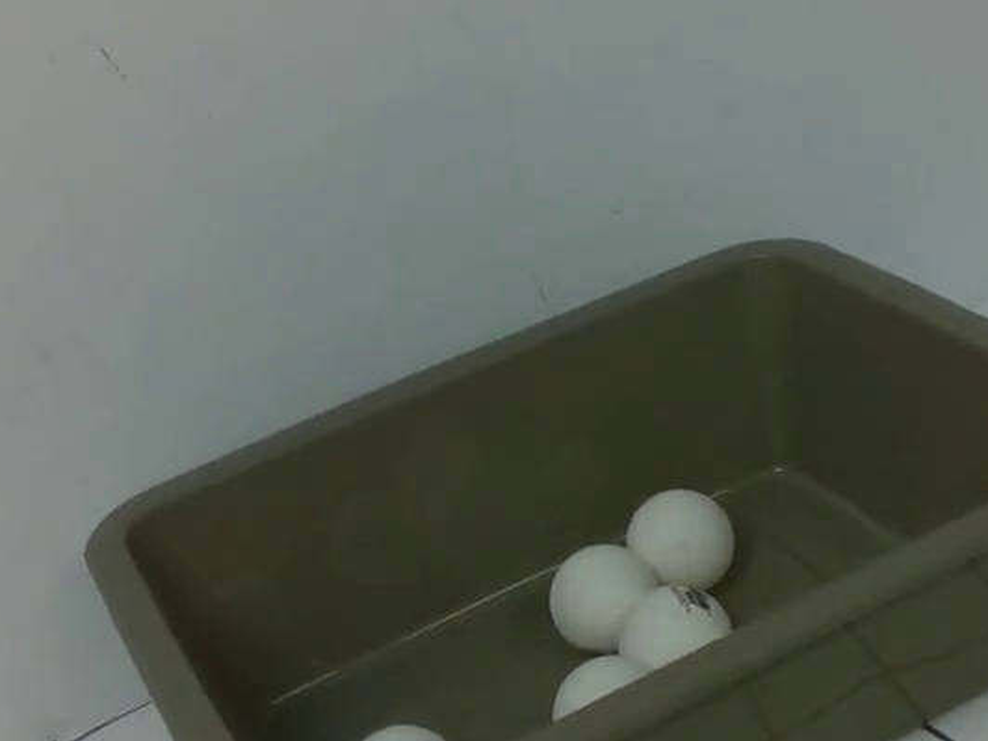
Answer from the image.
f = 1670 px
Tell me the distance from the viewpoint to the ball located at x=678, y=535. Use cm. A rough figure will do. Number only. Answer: 60
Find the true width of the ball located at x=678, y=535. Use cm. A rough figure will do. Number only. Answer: 4
